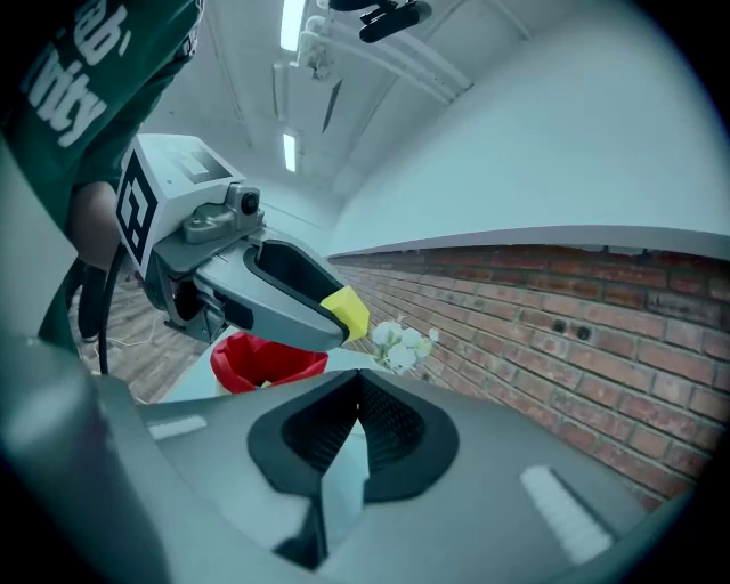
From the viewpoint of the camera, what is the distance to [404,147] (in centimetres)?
154.7

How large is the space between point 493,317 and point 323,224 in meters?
4.076

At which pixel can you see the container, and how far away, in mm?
[268,361], 288 mm

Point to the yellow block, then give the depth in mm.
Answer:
(346, 310), 117 mm

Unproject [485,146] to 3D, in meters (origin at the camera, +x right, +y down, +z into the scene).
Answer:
(0.559, -0.636, 0.556)

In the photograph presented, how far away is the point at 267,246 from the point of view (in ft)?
0.432

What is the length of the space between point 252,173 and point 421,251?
14.735 ft

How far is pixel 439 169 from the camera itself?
85.2cm

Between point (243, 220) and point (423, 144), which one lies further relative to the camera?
point (423, 144)

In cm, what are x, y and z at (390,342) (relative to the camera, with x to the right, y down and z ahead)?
(6.1, 12.1, 35.9)

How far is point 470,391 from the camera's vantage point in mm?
480

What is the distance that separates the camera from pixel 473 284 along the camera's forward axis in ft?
2.059

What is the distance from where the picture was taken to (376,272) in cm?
148.7

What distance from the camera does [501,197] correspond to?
46.0 cm

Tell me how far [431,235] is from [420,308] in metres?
0.371

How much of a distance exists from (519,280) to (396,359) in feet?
1.649

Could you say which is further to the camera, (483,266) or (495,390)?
(483,266)

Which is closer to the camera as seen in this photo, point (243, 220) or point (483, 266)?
point (243, 220)

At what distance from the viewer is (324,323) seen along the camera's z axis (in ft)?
0.339
